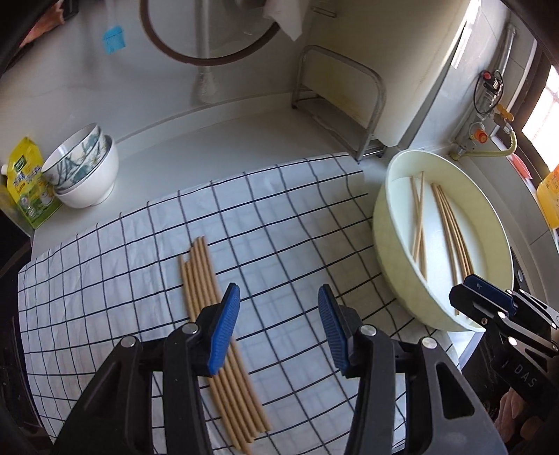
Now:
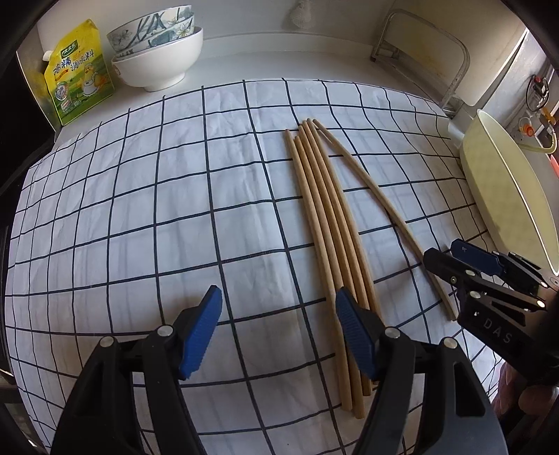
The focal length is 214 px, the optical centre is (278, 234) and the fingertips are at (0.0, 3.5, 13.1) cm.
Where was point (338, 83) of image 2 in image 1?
[228, 181]
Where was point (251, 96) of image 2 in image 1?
[155, 220]
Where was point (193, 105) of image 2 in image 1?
[116, 235]
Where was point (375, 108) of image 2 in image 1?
[268, 196]
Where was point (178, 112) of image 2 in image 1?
[108, 242]
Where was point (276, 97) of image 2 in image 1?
[173, 217]
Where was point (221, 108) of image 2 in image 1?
[135, 237]
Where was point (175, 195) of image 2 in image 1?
[119, 321]
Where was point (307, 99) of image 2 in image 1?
[199, 212]
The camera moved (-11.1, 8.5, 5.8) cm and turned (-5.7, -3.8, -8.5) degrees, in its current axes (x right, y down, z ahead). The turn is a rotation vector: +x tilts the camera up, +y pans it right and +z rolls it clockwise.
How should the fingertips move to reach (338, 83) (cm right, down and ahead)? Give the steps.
Same point in image 1: (228, 181)
Lens distortion: too large to triangulate
Depth ≈ 21.1 cm
Right of the camera ≈ 7.5 cm
Down from the camera ≈ -18.9 cm
Offset = (right, down, depth) − fingertips = (7.5, -18.9, 21.1) − (0.0, 3.5, 13.1) = (7.5, -22.4, 8.0) cm
Between the fingers? no
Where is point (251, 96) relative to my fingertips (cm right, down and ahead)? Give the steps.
Same point in image 1: (155, 220)
Lens distortion: too large to triangulate
Depth ≈ 19.8 cm
Right of the camera ≈ -3.0 cm
Down from the camera ≈ -15.1 cm
Offset = (right, down, depth) − fingertips = (-3.0, -15.1, 19.8) − (0.0, 3.5, 13.1) = (-3.0, -18.6, 6.7) cm
Between the fingers? no
